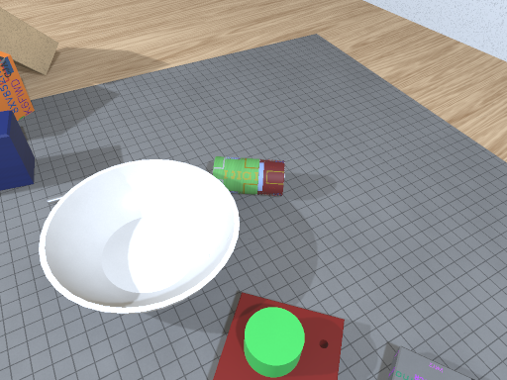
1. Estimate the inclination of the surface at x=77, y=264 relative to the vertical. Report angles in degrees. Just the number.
44
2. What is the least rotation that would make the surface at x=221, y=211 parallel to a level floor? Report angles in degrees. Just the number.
58
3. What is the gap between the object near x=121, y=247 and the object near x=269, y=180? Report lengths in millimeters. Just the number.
11
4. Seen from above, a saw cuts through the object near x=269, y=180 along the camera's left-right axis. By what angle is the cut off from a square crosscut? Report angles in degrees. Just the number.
89
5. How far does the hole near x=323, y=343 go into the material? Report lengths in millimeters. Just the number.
7
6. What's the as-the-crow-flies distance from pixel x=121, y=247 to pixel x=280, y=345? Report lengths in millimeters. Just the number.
121
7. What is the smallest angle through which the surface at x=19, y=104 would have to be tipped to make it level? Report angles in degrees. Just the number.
90
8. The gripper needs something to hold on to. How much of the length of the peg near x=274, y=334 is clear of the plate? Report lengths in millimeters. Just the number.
15
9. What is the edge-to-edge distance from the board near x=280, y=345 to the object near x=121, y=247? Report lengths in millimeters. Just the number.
19
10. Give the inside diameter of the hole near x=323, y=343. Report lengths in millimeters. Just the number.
5
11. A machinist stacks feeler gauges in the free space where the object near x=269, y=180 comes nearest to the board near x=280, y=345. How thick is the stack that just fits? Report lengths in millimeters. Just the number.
79
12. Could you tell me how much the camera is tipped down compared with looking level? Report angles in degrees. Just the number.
46
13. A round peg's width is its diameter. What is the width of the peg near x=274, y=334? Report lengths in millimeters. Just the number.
29
